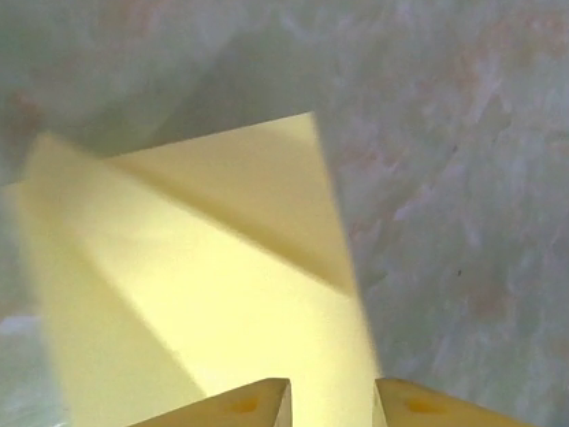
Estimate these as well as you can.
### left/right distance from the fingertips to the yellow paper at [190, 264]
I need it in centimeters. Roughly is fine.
The lateral offset of the yellow paper from the gripper fingertips is 4 centimeters to the left.

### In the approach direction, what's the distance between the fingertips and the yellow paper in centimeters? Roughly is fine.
The approach depth from the fingertips to the yellow paper is about 6 centimeters.

